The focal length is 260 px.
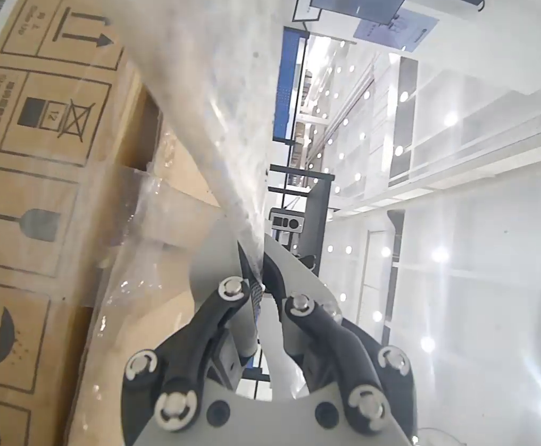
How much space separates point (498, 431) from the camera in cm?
359.9

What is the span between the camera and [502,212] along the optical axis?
4.319m

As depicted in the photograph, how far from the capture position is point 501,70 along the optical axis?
337.6 cm

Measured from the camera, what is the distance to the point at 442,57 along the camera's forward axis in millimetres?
3408

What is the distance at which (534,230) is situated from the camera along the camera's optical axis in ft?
13.679

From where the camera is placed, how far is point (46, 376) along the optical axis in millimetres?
77

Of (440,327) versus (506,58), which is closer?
(506,58)

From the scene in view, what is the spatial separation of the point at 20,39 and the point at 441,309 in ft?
18.463

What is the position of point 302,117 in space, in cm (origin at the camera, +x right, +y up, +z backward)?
(63.4, 206.4, -502.8)

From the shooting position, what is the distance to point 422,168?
455.4 centimetres

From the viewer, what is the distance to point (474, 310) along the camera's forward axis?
4240 millimetres

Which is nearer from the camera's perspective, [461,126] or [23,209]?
[23,209]

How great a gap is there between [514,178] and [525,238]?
108.0cm

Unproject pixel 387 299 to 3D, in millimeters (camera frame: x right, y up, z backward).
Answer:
(2306, -1496, -4883)

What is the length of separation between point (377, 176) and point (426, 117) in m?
1.324

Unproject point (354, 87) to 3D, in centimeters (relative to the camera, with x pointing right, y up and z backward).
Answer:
(152.8, 247.3, -467.6)

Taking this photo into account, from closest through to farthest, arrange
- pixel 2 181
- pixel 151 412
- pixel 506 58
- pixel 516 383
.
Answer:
pixel 151 412
pixel 2 181
pixel 506 58
pixel 516 383

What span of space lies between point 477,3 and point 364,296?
486.2 cm

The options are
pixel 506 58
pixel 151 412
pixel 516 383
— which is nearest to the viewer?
pixel 151 412

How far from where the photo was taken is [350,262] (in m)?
5.693

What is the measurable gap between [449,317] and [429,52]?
14.002 ft

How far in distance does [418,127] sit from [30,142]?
17.249 feet

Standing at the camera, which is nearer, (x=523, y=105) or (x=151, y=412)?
(x=151, y=412)
